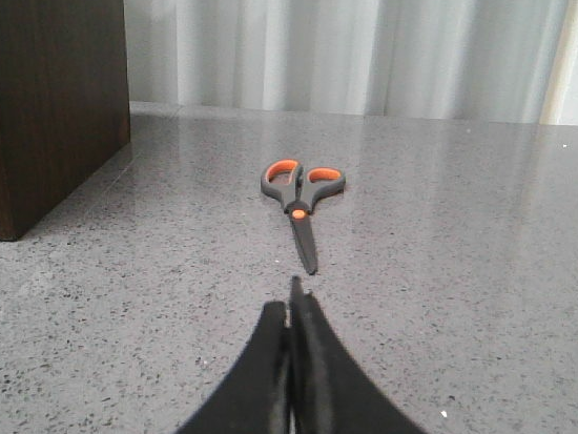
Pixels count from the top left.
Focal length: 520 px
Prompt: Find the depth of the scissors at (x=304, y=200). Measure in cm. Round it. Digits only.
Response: 43

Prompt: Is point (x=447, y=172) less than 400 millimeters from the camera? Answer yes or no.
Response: No.

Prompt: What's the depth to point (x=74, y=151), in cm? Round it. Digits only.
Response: 43

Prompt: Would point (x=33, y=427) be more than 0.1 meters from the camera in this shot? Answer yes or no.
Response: Yes.

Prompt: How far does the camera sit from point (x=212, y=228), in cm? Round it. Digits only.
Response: 39

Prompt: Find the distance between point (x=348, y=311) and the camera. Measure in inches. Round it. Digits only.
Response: 12

